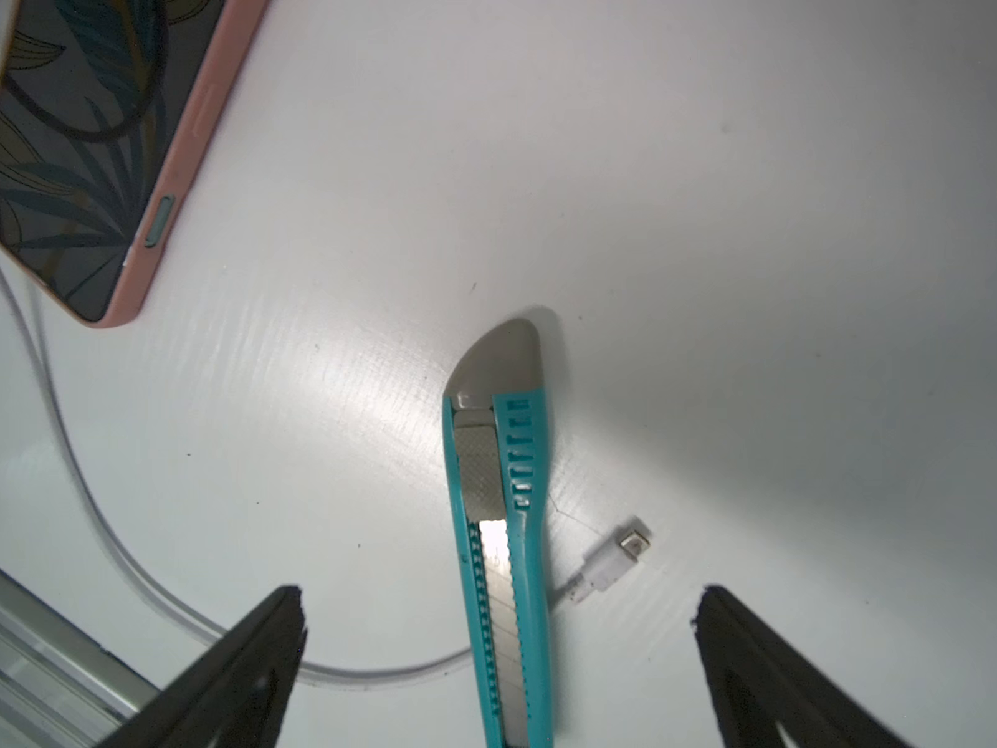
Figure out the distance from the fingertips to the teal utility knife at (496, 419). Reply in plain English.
Distance from the fingertips to the teal utility knife at (496, 419): 4.9 centimeters.
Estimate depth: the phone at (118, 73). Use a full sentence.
The range from the camera to the phone at (118, 73) is 13.5 centimeters.
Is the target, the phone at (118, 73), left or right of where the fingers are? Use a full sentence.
To reach the phone at (118, 73), the hand has to go left.
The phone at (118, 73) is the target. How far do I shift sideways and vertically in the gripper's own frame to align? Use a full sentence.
To line the gripper up with the phone at (118, 73) in its own frame, it should move 12.4 centimeters to the left and 10.7 centimeters up.
